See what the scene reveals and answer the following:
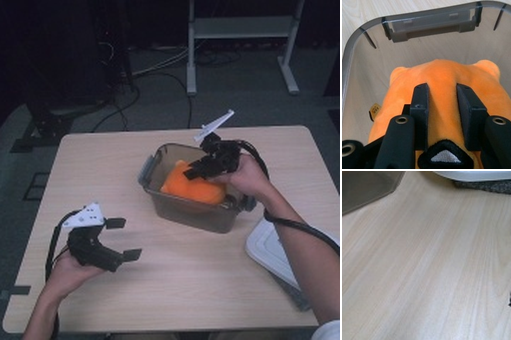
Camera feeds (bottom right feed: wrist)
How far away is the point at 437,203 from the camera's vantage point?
0.33 meters

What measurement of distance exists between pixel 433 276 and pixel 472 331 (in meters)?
0.06

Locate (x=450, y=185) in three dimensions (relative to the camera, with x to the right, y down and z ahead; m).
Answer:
(0.031, -0.096, 0.360)

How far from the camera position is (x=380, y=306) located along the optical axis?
208 millimetres

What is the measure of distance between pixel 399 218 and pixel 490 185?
15.8 centimetres

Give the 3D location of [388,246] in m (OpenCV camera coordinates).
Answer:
(-0.038, -0.009, 0.253)

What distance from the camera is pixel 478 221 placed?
0.33 m

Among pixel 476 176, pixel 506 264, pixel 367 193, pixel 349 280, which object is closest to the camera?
pixel 349 280

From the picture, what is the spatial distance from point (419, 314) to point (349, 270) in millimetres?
70

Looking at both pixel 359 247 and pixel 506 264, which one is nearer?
pixel 359 247

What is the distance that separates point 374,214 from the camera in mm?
276

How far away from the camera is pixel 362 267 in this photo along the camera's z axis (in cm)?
22.7

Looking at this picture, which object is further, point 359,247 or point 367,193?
point 367,193

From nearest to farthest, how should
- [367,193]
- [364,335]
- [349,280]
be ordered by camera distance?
[364,335], [349,280], [367,193]

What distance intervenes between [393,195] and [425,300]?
14.3cm

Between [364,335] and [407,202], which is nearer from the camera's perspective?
[364,335]

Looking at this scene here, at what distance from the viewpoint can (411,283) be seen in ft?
0.77

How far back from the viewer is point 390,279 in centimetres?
22.9

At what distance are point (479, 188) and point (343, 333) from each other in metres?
0.27

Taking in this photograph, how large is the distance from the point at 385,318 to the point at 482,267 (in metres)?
0.12

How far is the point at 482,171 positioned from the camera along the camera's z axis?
0.35 m

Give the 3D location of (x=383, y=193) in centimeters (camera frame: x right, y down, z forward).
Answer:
(-5.0, -7.2, 29.3)

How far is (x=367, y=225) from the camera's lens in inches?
10.29
